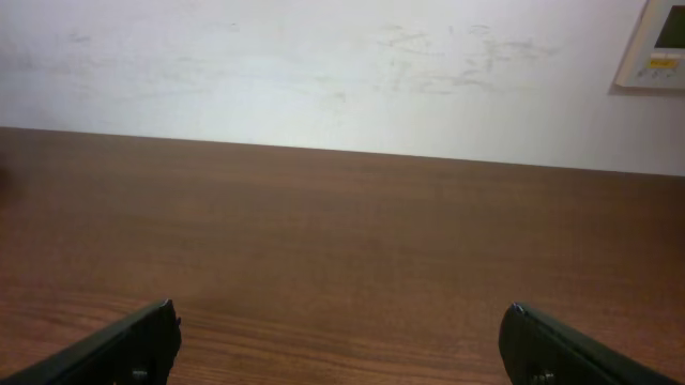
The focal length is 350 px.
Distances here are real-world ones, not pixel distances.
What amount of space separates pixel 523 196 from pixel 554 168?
137 mm

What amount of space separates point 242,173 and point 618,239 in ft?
1.674

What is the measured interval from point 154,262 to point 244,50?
1.202 feet

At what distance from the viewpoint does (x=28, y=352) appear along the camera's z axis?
0.268 metres

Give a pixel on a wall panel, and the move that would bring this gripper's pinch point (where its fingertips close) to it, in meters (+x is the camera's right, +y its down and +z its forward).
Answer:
(655,44), offset (0.437, -0.238, 0.381)

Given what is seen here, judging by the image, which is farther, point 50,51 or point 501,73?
point 50,51

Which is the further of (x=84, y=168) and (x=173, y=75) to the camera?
(x=173, y=75)

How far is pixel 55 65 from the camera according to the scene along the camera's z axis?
61.9cm

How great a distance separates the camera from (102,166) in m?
0.553

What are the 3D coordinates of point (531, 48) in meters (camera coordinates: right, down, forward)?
(0.281, -0.209, 0.504)

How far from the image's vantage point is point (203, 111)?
624mm

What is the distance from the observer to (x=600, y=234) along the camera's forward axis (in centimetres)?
42.0

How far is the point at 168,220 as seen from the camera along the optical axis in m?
0.427

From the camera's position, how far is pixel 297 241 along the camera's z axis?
15.60 inches

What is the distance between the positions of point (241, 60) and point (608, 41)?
549 mm

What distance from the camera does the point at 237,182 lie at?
0.516 meters

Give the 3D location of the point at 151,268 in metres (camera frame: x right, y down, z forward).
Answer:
(-0.191, 0.079, 0.351)

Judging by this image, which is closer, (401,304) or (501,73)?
(401,304)
